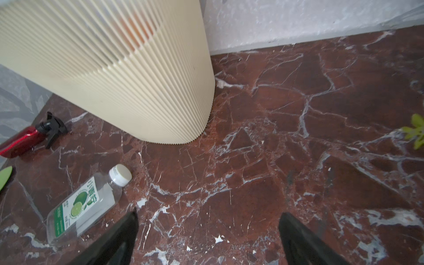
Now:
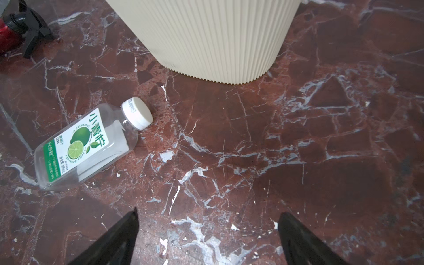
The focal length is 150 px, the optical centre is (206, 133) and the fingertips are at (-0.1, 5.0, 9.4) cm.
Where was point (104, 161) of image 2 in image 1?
[96, 215]
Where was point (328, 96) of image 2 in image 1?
[240, 141]
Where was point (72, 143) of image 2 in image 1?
[74, 204]
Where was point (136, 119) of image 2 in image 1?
[118, 179]
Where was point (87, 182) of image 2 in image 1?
[83, 235]
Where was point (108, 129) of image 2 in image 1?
[99, 189]
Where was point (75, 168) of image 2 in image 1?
[75, 223]
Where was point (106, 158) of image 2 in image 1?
[98, 211]
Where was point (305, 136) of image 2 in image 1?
[229, 170]
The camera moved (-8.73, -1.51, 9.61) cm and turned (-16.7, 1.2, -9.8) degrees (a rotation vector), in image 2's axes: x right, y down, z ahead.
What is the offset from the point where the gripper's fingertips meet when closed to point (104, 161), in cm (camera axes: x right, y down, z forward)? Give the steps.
Match in image 1: (96, 215)
Lens distortion: small, but non-square pixels can throw off triangulation
Depth ≈ 19.6 cm
Right of the camera ≈ -13.4 cm
Down from the camera ≈ 3.5 cm
Offset = (right, down, depth) - fingertips = (-13.4, 3.5, 19.6) - (-0.1, 5.0, 9.4) = (-13.3, -1.5, 10.2) cm
Is that point where the fingertips would close? no
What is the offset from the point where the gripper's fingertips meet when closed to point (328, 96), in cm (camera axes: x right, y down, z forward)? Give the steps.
Match in image 1: (240, 141)
Lens distortion: small
With the camera's turn undone = (240, 141) rotated by (16.7, -1.2, 9.8) degrees = (239, 102)
Shift in x = 239 - 328 = -89 px
Pixels from centre = 239 - 206 = 33 px
Depth = (focal length * move right - pixels from centre * move ahead) / shift = (150 * (-8.73) - 33 * 9.61) / (-89) = (-1309.5 - 317.13) / (-89) = -1626.63 / (-89) = 18.3 cm
Right of the camera ≈ 15.0 cm
Down from the camera ≈ -4.2 cm
Offset = (right, down, depth) - fingertips = (15.0, -4.2, 18.3) - (-0.1, 5.0, 9.4) = (15.1, -9.2, 8.9) cm
Is that point where the fingertips would close? no
